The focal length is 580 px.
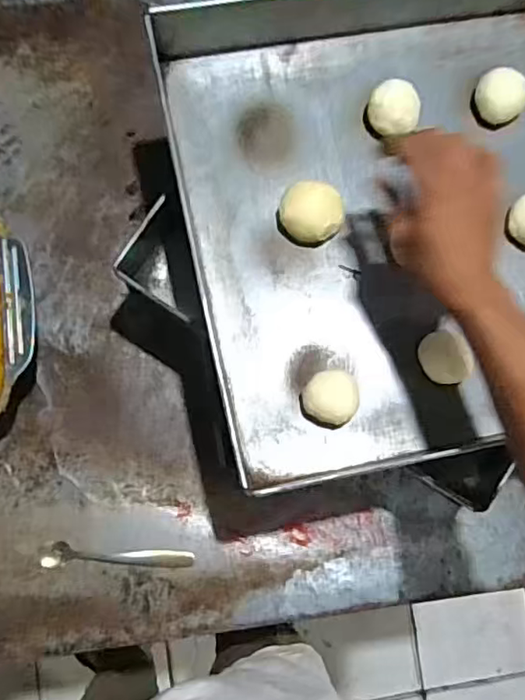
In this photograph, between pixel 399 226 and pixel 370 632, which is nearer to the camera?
pixel 399 226

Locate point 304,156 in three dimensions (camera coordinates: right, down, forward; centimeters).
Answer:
(4.5, -19.2, 62.8)

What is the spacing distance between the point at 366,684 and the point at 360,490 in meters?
0.893

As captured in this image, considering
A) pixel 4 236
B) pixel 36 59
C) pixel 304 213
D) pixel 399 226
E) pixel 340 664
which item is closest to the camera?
pixel 399 226

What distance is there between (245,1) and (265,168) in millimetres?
154

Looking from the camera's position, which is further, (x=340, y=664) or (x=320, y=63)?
(x=340, y=664)

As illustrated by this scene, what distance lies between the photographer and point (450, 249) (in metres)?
0.475

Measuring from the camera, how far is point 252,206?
61.3cm

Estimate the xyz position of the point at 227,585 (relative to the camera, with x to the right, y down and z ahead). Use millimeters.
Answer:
(-40, 274, 638)

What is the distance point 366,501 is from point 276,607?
0.162 meters

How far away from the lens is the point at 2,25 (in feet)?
2.549

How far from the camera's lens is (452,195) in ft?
1.600

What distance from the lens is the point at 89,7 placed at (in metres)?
0.792

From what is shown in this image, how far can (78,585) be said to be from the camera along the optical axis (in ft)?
2.065

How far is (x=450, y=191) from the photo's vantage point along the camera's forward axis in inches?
19.23

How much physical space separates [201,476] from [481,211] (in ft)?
1.322

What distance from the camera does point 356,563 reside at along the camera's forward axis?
2.133 ft

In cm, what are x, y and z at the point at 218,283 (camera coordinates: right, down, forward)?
(-4.2, -6.1, 59.0)

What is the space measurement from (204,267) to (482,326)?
0.905 ft

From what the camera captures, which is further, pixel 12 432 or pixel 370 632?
pixel 370 632

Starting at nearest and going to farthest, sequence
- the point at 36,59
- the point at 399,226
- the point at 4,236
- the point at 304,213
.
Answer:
the point at 399,226
the point at 304,213
the point at 4,236
the point at 36,59

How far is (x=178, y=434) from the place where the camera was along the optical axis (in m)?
0.672

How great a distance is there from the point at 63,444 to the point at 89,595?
174mm
